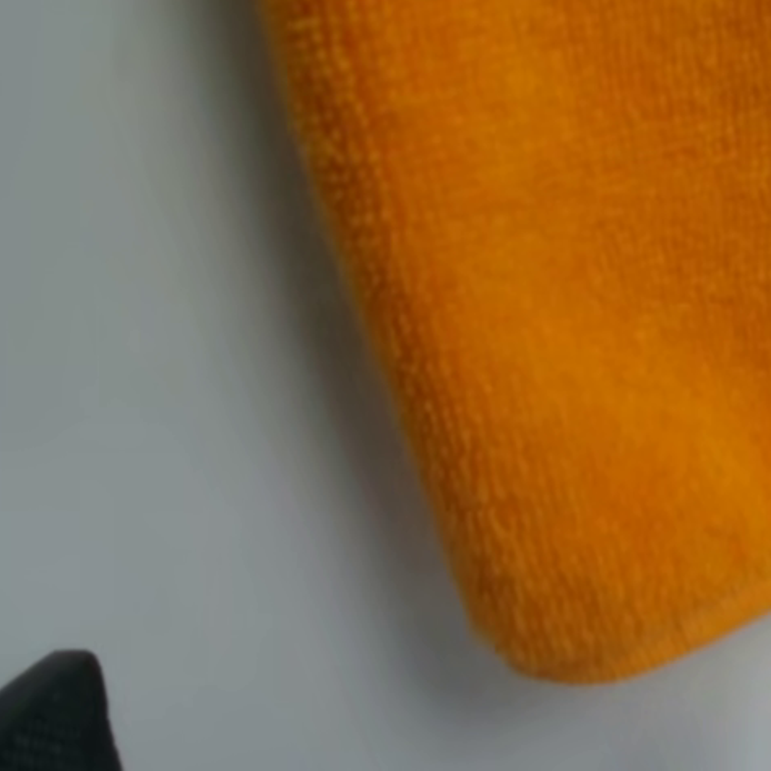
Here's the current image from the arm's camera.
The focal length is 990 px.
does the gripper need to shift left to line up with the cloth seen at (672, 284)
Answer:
No
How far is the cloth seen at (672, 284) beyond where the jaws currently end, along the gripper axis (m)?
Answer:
Approximately 0.016 m
